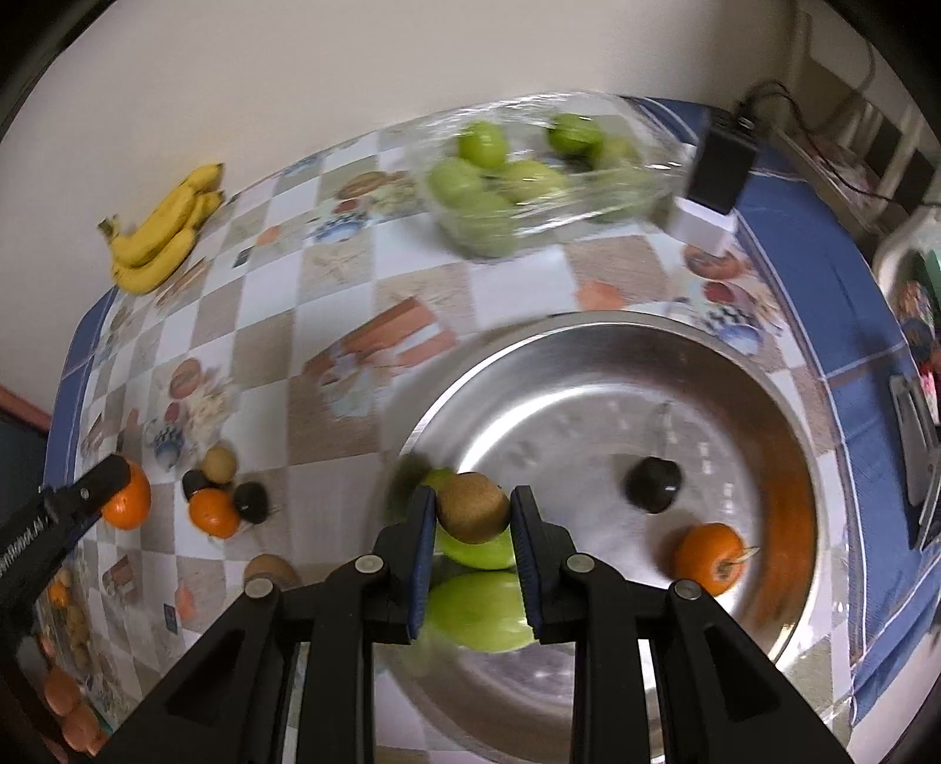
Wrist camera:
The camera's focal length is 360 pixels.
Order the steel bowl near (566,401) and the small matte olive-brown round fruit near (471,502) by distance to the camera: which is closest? The small matte olive-brown round fruit
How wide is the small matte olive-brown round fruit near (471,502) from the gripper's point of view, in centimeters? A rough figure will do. 2 cm
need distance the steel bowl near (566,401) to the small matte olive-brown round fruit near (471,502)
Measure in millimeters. 95 mm
